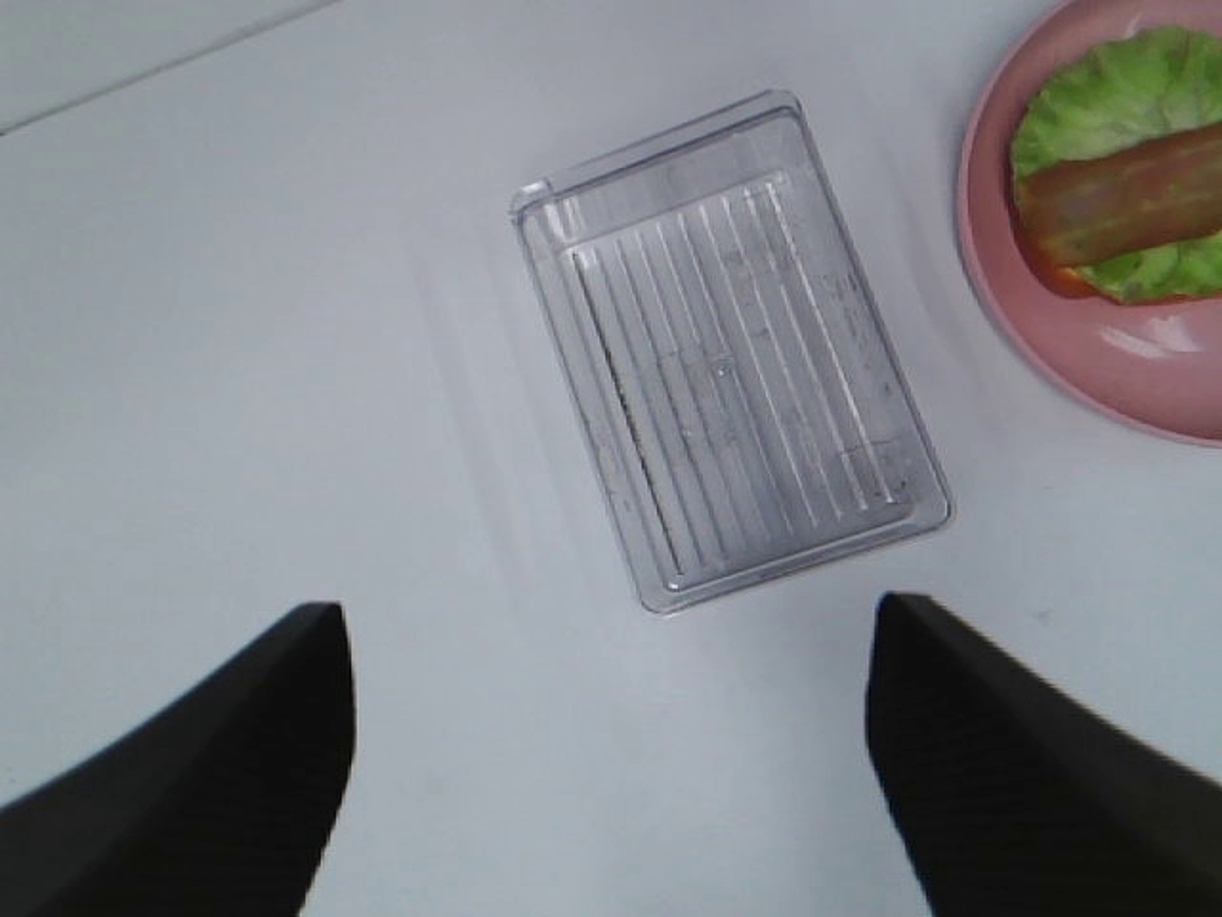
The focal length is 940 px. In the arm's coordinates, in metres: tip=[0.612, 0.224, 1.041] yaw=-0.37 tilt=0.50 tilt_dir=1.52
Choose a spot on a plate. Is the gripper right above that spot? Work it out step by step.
Plate: pixel (1142, 363)
Spot straight below the gripper: (707, 561)
Error right in the image ≈ 0.184 m
Error up in the image ≈ 0.089 m
Image right, in the arm's axes = (cos(yaw), sin(yaw)) = (cos(-0.37), sin(-0.37)) = (0.932, -0.362)
Image up, in the arm's axes = (-sin(yaw), cos(yaw)) = (0.362, 0.932)
Move = error right * image right + error up * image up = 0.184 * (0.932, -0.362) + 0.089 * (0.362, 0.932) = (0.204, 0.016) m
Goal = tip + move = (0.612, 0.224) + (0.204, 0.016) = (0.816, 0.240) m
Distance to move = sqrt(0.204^2 + 0.016^2) = 0.205 m
Lined up (within 0.02 m)? 0.205 >= 0.02, so no
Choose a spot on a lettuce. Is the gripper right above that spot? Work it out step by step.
Lettuce: pixel (1152, 85)
Spot straight below the gripper: (707, 561)
Error right in the image ≈ 0.184 m
Error up in the image ≈ 0.203 m
Image right, in the arm's axes = (cos(yaw), sin(yaw)) = (cos(-0.37), sin(-0.37)) = (0.932, -0.362)
Image up, in the arm's axes = (-sin(yaw), cos(yaw)) = (0.362, 0.932)
Move = error right * image right + error up * image up = 0.184 * (0.932, -0.362) + 0.203 * (0.362, 0.932) = (0.245, 0.123) m
Goal = tip + move = (0.612, 0.224) + (0.245, 0.123) = (0.857, 0.347) m
Distance to move = sqrt(0.245^2 + 0.123^2) = 0.274 m
Lined up (within 0.02 m)? 0.274 >= 0.02, so no
